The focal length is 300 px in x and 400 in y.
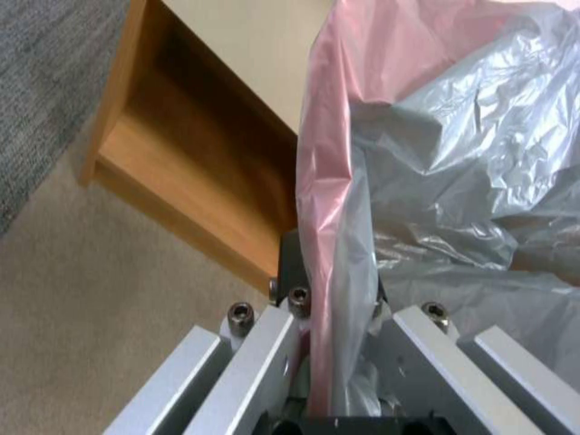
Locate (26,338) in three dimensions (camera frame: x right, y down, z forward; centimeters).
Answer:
(-30.8, 10.5, 34.1)

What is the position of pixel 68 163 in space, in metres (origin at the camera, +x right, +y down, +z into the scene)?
(-0.334, -0.063, 0.441)

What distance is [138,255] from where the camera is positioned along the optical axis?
1.507ft

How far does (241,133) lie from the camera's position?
625 millimetres

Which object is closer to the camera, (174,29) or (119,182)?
(119,182)

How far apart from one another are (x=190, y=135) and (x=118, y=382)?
1.017 ft

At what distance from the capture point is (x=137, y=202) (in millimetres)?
470

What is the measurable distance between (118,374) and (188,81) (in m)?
0.401

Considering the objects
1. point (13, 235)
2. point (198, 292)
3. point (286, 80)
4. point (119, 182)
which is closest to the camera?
point (286, 80)

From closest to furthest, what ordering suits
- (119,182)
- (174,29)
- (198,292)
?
(119,182) < (198,292) < (174,29)

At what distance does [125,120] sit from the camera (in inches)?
17.63

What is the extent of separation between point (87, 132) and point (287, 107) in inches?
14.16

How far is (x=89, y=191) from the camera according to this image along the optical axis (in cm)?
44.5

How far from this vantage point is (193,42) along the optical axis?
610 mm

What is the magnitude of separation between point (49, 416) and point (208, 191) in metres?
0.300

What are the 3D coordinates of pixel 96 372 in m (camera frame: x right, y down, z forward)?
(-0.248, 0.147, 0.374)

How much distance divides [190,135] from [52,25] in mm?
272

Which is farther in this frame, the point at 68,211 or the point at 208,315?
the point at 208,315

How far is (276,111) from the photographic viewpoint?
1.098 feet

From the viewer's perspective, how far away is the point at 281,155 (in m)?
0.694

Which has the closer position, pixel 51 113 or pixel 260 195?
pixel 51 113

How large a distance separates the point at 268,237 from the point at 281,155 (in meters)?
0.188

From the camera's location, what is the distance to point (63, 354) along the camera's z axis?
358mm
